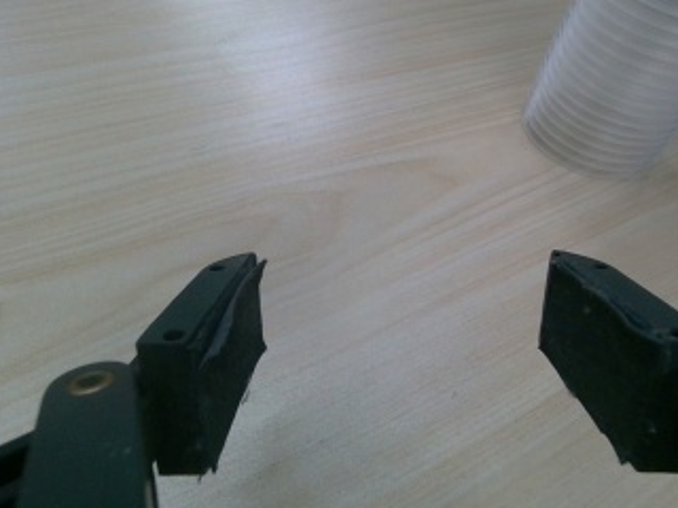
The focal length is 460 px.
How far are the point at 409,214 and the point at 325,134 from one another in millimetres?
59

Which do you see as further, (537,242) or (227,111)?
(227,111)

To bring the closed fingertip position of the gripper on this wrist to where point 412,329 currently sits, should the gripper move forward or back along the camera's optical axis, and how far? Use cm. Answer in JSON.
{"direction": "forward", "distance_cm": 5.0}

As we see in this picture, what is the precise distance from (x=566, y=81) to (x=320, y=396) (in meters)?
0.17

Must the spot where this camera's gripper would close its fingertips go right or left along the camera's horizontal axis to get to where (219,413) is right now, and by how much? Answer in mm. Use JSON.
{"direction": "left", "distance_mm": 33}

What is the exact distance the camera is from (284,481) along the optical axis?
0.437ft

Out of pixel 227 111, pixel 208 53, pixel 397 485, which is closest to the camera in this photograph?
pixel 397 485

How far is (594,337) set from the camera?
82 mm

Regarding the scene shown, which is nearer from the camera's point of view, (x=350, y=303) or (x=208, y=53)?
(x=350, y=303)

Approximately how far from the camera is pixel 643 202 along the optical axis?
20.8 cm

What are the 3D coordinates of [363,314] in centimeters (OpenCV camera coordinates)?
(0.9, 2.2, 16.5)

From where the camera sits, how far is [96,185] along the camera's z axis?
19.0 centimetres

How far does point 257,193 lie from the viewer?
0.19 metres

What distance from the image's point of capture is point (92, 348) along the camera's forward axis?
0.15 metres

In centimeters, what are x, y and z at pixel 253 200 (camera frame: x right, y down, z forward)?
(-3.5, -2.2, 19.1)

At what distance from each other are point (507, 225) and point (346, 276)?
2.94 inches

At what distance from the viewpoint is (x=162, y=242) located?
176mm

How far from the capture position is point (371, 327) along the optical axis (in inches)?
6.37

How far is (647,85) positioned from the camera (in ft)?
0.58

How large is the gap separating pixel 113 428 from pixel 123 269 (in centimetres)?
12.4

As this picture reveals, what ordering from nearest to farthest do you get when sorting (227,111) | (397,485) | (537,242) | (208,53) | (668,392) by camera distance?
(668,392), (397,485), (537,242), (227,111), (208,53)

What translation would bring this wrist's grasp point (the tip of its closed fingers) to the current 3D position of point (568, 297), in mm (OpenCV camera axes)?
(32, 1, -23)

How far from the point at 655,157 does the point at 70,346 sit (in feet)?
0.84

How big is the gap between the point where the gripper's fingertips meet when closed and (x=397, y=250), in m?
0.07

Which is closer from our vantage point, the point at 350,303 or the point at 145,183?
the point at 350,303

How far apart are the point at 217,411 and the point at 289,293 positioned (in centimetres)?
9.5

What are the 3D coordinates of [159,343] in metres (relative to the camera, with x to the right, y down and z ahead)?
(-0.025, 0.013, 0.065)
